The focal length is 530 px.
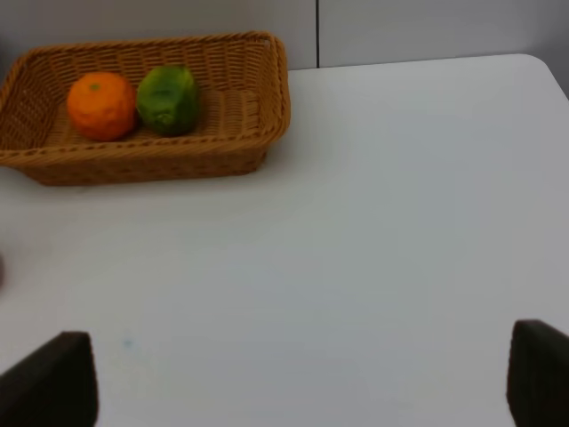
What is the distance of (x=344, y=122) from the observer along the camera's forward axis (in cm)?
58.7

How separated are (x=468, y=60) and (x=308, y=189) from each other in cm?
28.1

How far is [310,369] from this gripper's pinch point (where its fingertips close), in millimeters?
287

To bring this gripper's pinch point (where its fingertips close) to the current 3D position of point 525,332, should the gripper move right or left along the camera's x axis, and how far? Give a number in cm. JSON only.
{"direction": "right", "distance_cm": 4.5}

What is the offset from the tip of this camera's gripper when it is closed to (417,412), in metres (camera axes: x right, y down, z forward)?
(0.087, 0.102, 0.249)

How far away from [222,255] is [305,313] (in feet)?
0.312

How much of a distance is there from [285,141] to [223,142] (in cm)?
11.2

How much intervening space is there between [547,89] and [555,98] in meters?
0.017

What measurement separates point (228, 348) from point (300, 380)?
0.061 meters

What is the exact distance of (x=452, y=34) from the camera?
629mm

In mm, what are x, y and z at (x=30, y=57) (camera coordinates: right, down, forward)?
(-278, -176, 596)

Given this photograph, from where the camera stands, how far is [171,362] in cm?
40.7

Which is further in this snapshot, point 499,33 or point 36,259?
point 499,33

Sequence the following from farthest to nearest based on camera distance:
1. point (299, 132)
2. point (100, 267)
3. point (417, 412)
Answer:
point (299, 132), point (100, 267), point (417, 412)

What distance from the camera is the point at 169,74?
53.5 cm

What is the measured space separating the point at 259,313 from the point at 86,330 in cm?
13.9

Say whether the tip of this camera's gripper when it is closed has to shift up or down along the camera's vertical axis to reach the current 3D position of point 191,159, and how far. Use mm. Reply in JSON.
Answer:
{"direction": "up", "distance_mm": 85}

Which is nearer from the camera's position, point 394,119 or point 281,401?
point 281,401

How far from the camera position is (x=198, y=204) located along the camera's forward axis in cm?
51.9

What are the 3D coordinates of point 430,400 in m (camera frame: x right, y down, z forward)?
(0.102, 0.126, 0.373)

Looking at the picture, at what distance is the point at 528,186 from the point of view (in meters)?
0.501

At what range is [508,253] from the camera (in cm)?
45.2

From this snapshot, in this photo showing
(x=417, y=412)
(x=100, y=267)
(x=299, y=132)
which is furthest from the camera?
(x=299, y=132)

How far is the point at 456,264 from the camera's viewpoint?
0.448 metres

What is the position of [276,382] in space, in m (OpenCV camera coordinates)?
(-0.005, 0.120, 0.390)

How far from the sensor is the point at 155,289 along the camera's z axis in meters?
0.454
